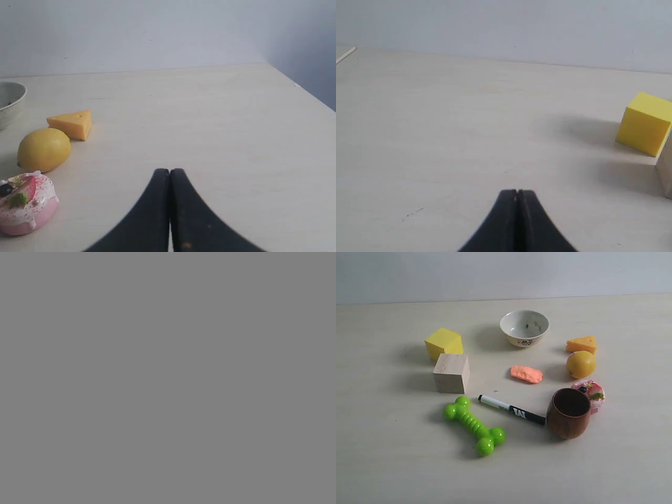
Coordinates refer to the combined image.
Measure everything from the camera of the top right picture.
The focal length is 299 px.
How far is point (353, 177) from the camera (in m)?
0.355
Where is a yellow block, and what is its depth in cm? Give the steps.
Position in the image: (648, 124)
Edge pixels: (635, 149), (657, 97)
Size in the image = sqrt((657 - 635)**2 + (149 - 97)**2) = 56 px
Actual size ~ 8.2 cm
Distance = focal length * actual size / size in the image = 299 * 8.2 / 56 = 43.8 cm
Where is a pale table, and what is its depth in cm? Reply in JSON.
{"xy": [444, 152], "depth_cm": 40.1}
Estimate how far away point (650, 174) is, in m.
0.395
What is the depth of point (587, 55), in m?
0.650
